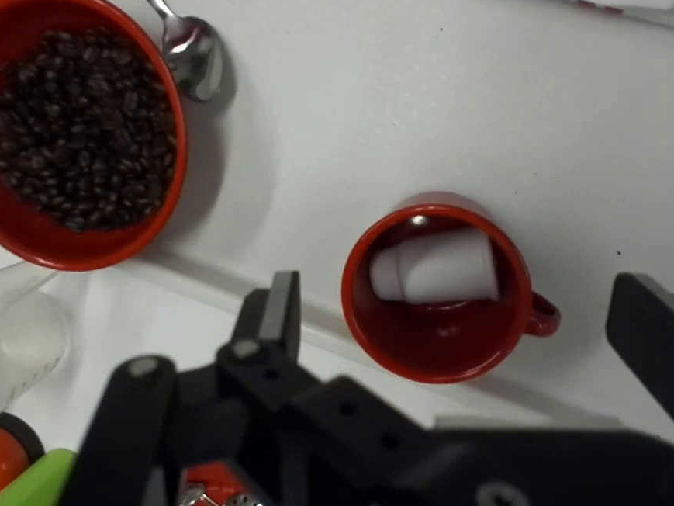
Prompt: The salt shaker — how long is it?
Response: About 2.8in

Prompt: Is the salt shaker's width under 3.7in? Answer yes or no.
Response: Yes

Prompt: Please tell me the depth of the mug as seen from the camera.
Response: About 13.1in

